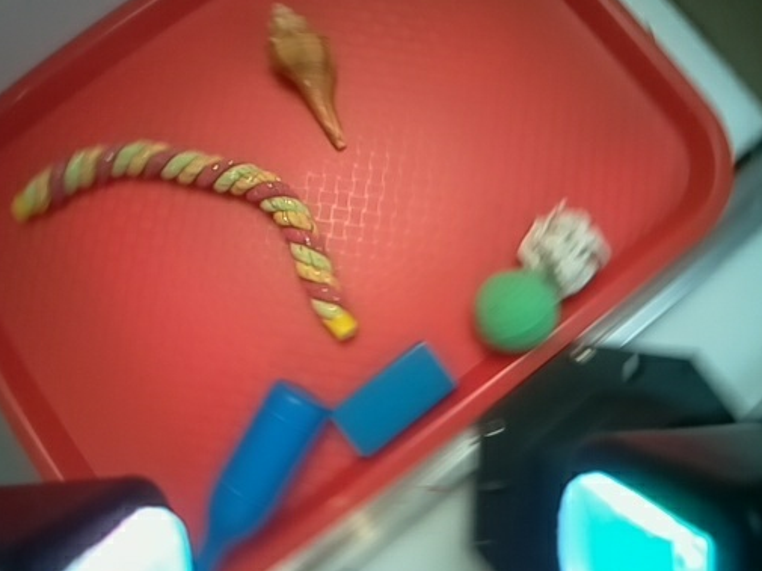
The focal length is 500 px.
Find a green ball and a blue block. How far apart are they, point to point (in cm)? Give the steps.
Green ball: pixel (518, 308), depth ~ 24.5 cm
Blue block: pixel (414, 384), depth ~ 25.4 cm
Offset in the image plane ~ 6.4 cm
Depth offset = 25.4 - 24.5 = 0.9 cm
Straight-line distance = sqrt(offset in the image plane**2 + depth offset**2) = sqrt(6.4**2 + 0.9**2) = 6.5 cm
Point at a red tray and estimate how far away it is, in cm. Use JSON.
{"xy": [129, 324], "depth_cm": 27.2}
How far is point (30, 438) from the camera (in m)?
0.25
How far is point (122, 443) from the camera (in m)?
0.27
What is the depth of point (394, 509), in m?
0.26
